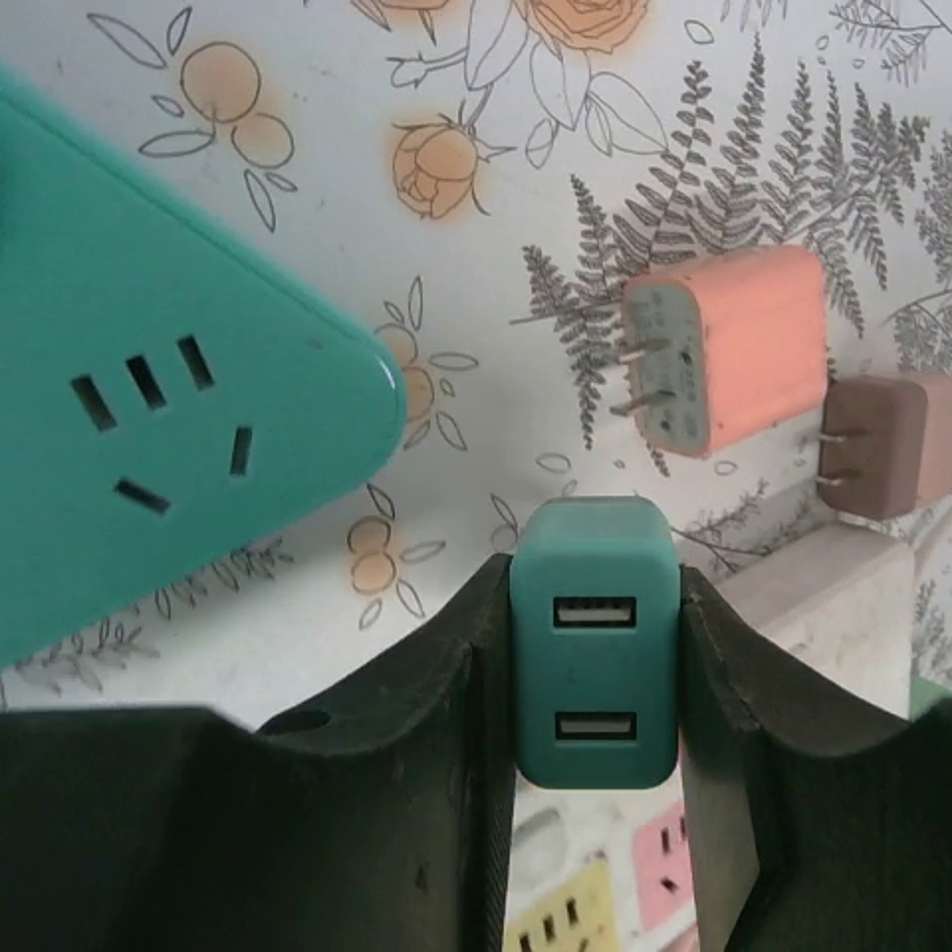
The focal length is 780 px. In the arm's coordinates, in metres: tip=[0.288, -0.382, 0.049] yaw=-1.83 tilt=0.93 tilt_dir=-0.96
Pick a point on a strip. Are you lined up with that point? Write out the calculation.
Strip: pixel (580, 903)
Spot straight below the gripper: (494, 535)
Error right in the image ≈ 0.003 m
Error up in the image ≈ -0.083 m
Image right, in the arm's axes = (cos(yaw), sin(yaw)) = (cos(-1.83), sin(-1.83)) = (-0.256, -0.967)
Image up, in the arm's axes = (-sin(yaw), cos(yaw)) = (0.967, -0.256)
Move = error right × image right + error up × image up = 0.003 × (-0.256, -0.967) + (-0.083) × (0.967, -0.256) = (-0.081, 0.018) m
Target = tip + move = (0.288, -0.382) + (-0.081, 0.018) = (0.207, -0.364) m
Length of the move = √((-0.081)² + 0.018²) = 0.083 m
Lined up (within 0.02 m)? 0.083 ≥ 0.02, so no
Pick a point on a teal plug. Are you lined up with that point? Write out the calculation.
Teal plug: pixel (592, 671)
Spot straight below the gripper: (494, 535)
Error right in the image ≈ -0.022 m (measured in the arm's xy plane; from this camera angle, the point appears right of the landing spot)
Error up in the image ≈ -0.004 m
Image right, in the arm's axes = (cos(yaw), sin(yaw)) = (cos(-1.83), sin(-1.83)) = (-0.256, -0.967)
Image up, in the arm's axes = (-sin(yaw), cos(yaw)) = (0.967, -0.256)
Move = error right × image right + error up × image up = -0.022 × (-0.256, -0.967) + (-0.004) × (0.967, -0.256) = (0.002, 0.022) m
Target = tip + move = (0.288, -0.382) + (0.002, 0.022) = (0.290, -0.360) m
Length of the move = √(0.002² + 0.022²) = 0.022 m
Lined up (within 0.02 m)? 0.022 ≥ 0.02, so no
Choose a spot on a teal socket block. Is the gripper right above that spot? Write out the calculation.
Teal socket block: pixel (121, 457)
Spot straight below the gripper: (494, 535)
Error right in the image ≈ -0.076 m
Error up in the image ≈ 0.033 m
Image right, in the arm's axes = (cos(yaw), sin(yaw)) = (cos(-1.83), sin(-1.83)) = (-0.256, -0.967)
Image up, in the arm's axes = (-sin(yaw), cos(yaw)) = (0.967, -0.256)
Move = error right × image right + error up × image up = -0.076 × (-0.256, -0.967) + 0.033 × (0.967, -0.256) = (0.051, 0.065) m
Target = tip + move = (0.288, -0.382) + (0.051, 0.065) = (0.339, -0.317) m
Length of the move = √(0.051² + 0.065²) = 0.083 m
Lined up (within 0.02 m)? 0.083 ≥ 0.02, so no
